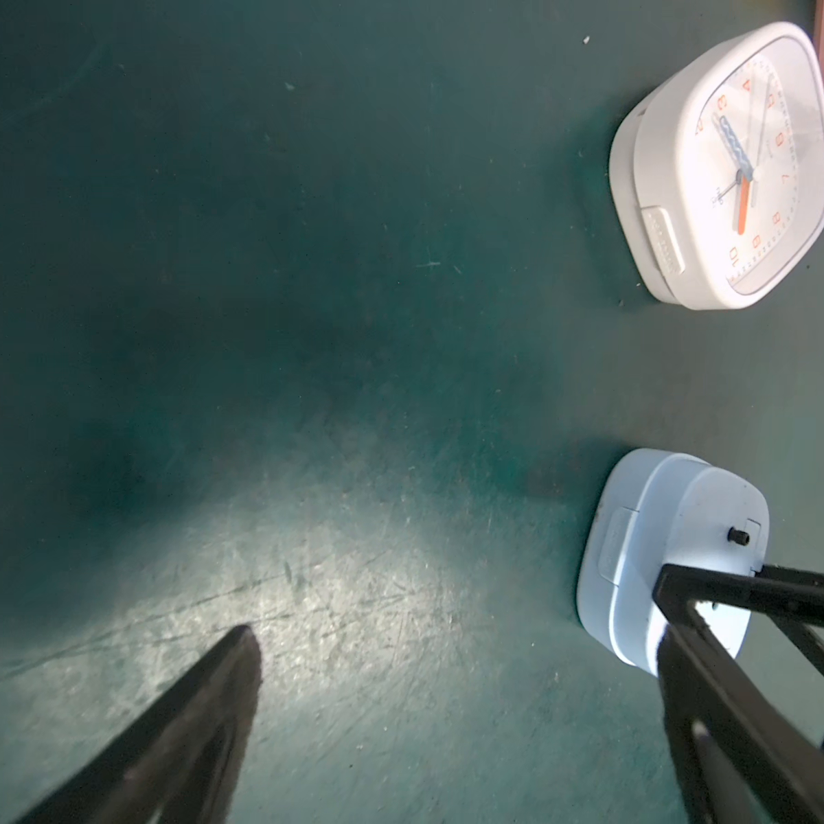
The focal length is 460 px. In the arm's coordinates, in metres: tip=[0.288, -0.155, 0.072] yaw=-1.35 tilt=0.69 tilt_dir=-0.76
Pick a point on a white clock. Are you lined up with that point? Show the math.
White clock: pixel (724, 163)
Going straight down, the gripper lands at: (351, 554)
Offset right in the picture ≈ 0.131 m
Offset up in the picture ≈ 0.124 m
Picture right, in the arm's axes = (cos(yaw), sin(yaw)) = (cos(-1.35), sin(-1.35)) = (0.219, -0.976)
Picture up, in the arm's axes = (-sin(yaw), cos(yaw)) = (0.976, 0.219)
Move = offset right × picture right + offset up × picture up = 0.131 × (0.219, -0.976) + 0.124 × (0.976, 0.219) = (0.150, -0.101) m
New position = tip + move = (0.288, -0.155) + (0.150, -0.101) = (0.438, -0.256) m
Length of the move = √(0.150² + (-0.101)²) = 0.181 m
Lined up (within 0.02 m)? 0.181 ≥ 0.02, so no
